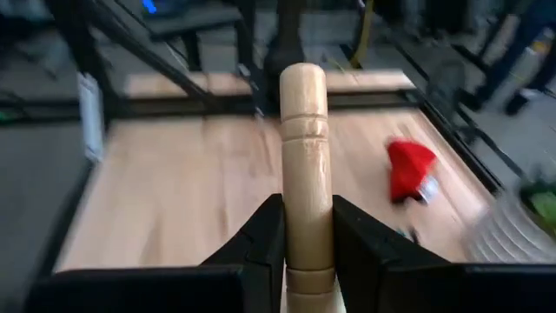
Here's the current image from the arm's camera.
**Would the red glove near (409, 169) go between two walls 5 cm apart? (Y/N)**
N

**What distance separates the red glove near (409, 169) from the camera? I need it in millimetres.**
486

